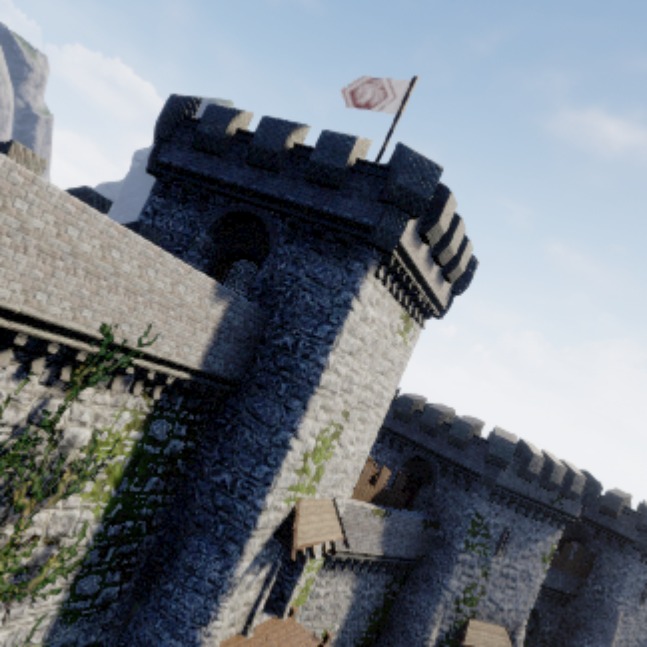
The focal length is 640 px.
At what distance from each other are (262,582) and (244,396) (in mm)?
6805

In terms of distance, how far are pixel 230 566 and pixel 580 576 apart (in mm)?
43705

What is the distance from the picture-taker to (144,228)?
2089cm

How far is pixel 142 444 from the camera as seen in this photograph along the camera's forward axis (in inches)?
738

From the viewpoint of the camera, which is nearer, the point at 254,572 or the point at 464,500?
the point at 254,572

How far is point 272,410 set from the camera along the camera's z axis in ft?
69.8

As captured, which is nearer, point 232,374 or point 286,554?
point 232,374

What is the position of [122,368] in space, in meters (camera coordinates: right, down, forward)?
(-5.26, 1.15, 16.16)

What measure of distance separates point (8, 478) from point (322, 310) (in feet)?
36.1

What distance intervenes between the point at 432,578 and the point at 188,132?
3156 centimetres

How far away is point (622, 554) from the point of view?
2193 inches

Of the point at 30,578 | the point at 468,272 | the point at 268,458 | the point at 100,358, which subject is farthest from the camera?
the point at 468,272

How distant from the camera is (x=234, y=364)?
20937mm

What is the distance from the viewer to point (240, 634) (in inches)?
909

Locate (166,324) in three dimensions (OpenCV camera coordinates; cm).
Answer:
(-425, 0, 1674)

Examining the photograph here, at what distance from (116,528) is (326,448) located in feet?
26.9

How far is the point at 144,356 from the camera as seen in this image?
16.4 m

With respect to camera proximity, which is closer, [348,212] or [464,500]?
[348,212]

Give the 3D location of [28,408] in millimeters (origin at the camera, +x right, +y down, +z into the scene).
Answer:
(-6782, 1945, 13995)

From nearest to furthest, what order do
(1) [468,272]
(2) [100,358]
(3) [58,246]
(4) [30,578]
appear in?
(3) [58,246]
(2) [100,358]
(4) [30,578]
(1) [468,272]

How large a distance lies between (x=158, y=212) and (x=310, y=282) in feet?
23.8

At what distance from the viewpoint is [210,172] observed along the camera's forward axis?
23541 millimetres

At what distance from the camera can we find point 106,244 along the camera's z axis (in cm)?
1359
